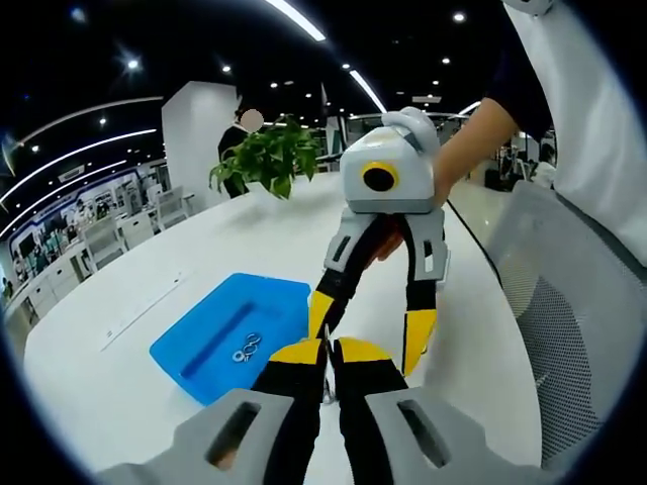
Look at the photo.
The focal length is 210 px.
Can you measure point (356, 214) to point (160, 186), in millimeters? about 3696 mm
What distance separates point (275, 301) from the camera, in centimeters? about 25.9 cm
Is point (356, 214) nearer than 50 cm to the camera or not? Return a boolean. true
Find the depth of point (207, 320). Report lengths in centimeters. about 21.9 cm
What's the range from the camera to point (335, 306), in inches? about 6.3 in
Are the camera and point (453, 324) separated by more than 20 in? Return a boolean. false
